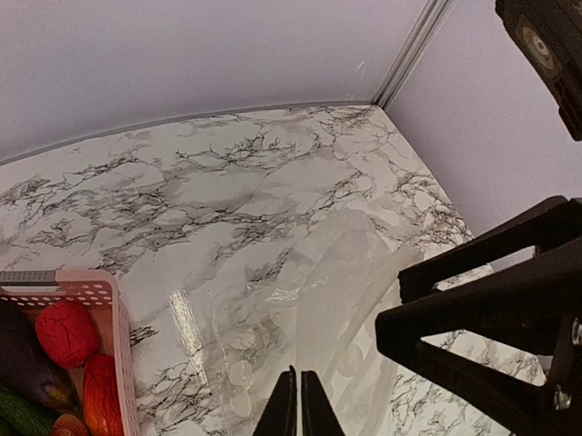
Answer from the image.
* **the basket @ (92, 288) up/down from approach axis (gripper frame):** down: 70mm
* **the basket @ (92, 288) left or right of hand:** left
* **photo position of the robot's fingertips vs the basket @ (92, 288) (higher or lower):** lower
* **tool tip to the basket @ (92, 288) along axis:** 133mm
